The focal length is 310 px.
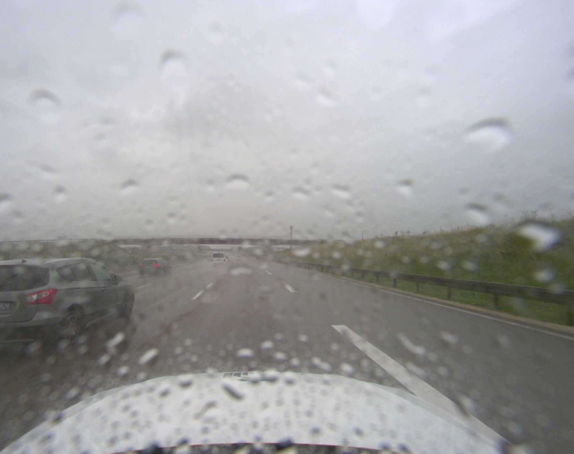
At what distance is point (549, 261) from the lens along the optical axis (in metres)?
13.3

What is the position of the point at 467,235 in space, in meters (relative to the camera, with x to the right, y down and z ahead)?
(10.72, 0.57, 20.56)

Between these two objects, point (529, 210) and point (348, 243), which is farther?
point (348, 243)

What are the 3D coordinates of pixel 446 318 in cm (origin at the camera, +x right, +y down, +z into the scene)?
(366, 212, 771)

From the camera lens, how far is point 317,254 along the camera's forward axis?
1965 inches

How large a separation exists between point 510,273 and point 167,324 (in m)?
14.2

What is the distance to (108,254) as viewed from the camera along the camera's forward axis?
2314 cm

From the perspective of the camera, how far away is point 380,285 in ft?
54.0

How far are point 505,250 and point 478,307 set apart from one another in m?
7.98

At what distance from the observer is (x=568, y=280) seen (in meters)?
11.8

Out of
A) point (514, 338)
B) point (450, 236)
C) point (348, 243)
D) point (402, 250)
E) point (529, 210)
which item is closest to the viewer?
point (514, 338)

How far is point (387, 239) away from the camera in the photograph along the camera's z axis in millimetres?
31773

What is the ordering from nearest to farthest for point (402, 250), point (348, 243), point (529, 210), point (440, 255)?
point (529, 210)
point (440, 255)
point (402, 250)
point (348, 243)

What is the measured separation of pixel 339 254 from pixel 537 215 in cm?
2335

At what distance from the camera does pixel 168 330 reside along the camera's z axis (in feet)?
19.7

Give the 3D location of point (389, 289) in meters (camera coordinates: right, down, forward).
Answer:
(4.39, 2.72, 14.25)

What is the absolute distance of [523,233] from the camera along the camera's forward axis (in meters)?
16.7

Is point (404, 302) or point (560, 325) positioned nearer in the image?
point (560, 325)

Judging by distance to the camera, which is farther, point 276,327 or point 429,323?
point 429,323

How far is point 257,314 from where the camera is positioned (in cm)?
783

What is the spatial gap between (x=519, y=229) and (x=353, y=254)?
729 inches

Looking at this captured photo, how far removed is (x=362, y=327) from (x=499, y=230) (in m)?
15.3

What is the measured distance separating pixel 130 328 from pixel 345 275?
1893cm
